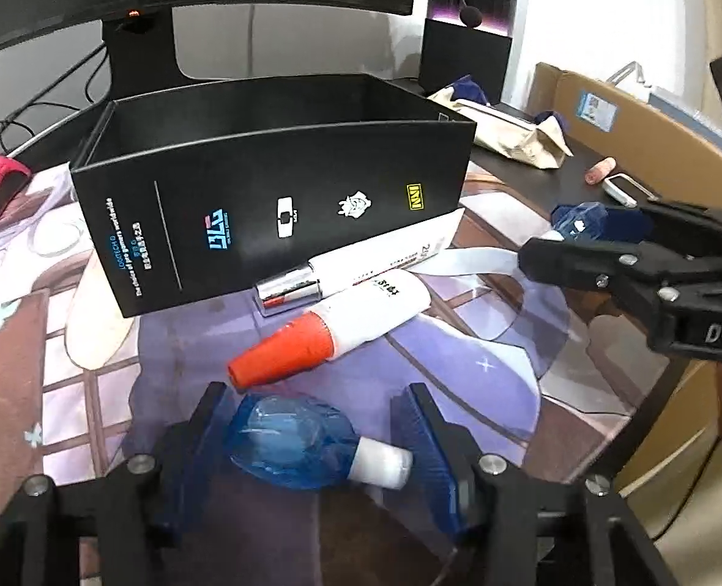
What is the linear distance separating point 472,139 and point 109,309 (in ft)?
0.63

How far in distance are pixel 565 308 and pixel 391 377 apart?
11.0 centimetres

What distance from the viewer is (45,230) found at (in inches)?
7.28

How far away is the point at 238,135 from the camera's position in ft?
0.39

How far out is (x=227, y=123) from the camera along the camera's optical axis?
0.700 ft

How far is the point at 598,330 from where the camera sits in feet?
0.56

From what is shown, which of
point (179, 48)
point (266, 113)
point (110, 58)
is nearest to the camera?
point (266, 113)

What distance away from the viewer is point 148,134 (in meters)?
0.19

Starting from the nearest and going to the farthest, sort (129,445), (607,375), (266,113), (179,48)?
(129,445) → (607,375) → (266,113) → (179,48)

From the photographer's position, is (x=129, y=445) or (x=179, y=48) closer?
(x=129, y=445)

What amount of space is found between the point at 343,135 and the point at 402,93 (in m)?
0.10

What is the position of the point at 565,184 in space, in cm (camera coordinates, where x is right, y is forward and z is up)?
(20.8, 32.6, 10.7)

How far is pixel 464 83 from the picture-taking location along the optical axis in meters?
0.40

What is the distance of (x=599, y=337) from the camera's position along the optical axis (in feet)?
0.55

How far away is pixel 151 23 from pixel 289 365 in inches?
18.33

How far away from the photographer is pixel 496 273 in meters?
0.20

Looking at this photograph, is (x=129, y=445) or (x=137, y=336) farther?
(x=137, y=336)

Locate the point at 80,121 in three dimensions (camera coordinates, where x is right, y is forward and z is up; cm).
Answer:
(-32.9, 32.2, 21.0)

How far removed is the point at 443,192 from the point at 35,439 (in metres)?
0.21

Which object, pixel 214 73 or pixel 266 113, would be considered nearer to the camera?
pixel 266 113

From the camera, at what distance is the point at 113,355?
12.8 cm

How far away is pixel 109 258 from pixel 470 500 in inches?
5.68

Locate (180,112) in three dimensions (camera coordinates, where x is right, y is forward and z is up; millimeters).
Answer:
(-109, 193, 113)
